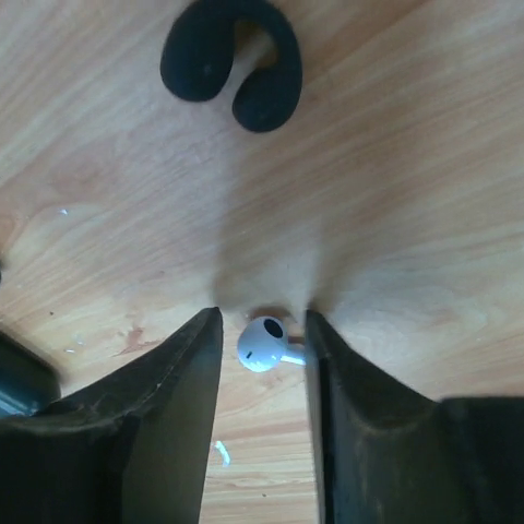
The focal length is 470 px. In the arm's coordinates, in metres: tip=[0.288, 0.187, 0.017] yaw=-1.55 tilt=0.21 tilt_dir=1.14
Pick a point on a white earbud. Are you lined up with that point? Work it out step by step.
White earbud: pixel (262, 346)
Spot straight below the gripper: (263, 316)
Gap right in the picture ≈ 0.001 m
Gap up in the picture ≈ -0.006 m
Picture right, in the arm's axes = (cos(yaw), sin(yaw)) = (cos(-1.55), sin(-1.55)) = (0.021, -1.000)
Picture up, in the arm's axes = (-sin(yaw), cos(yaw)) = (1.000, 0.021)
Move = gap right × picture right + gap up × picture up = 0.001 × (0.021, -1.000) + (-0.006) × (1.000, 0.021) = (-0.006, -0.001) m
Goal = tip + move = (0.288, 0.187) + (-0.006, -0.001) = (0.282, 0.186) m
Distance to move = √((-0.006)² + (-0.001)²) = 0.006 m
Lined up (within 0.02 m)? 0.006 < 0.02, so yes
